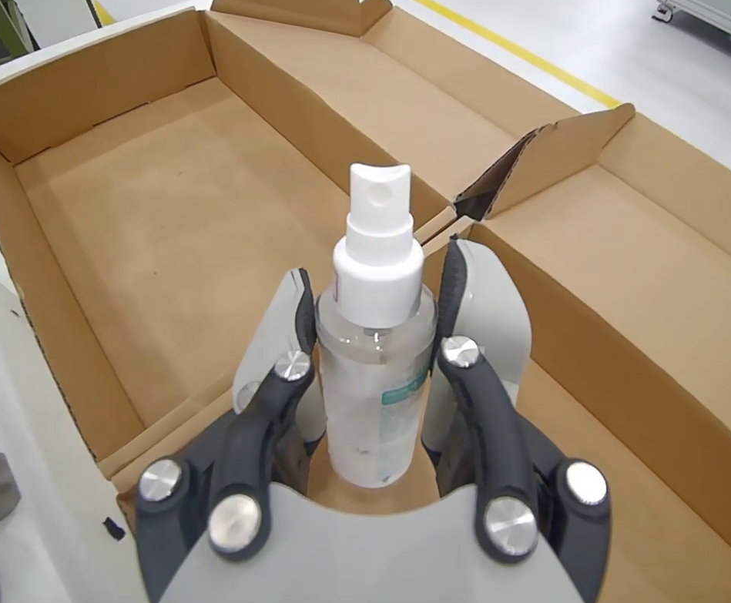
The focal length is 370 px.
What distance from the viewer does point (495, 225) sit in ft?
0.667

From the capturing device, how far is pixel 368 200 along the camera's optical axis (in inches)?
3.56

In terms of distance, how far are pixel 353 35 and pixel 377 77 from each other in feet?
0.471

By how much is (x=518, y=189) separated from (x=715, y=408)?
150 mm

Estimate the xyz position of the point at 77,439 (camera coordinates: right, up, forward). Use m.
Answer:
(-0.114, -0.054, 0.151)

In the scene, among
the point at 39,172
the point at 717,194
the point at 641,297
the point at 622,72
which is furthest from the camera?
the point at 622,72

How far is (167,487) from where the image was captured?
0.234 feet

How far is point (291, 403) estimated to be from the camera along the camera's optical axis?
8.5 cm

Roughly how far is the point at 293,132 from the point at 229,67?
10.3cm

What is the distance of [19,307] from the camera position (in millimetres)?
184

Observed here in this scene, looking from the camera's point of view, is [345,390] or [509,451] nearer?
[509,451]

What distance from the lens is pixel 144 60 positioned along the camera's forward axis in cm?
31.7

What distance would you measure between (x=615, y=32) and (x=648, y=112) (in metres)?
0.681

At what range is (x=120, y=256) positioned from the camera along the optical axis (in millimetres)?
270

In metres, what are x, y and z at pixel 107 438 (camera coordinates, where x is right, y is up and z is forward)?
(-0.116, -0.061, 0.172)

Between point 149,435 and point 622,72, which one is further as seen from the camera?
point 622,72

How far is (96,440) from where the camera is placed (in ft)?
0.532

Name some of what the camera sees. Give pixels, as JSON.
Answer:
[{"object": "clear spray bottle", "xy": [370, 371]}]
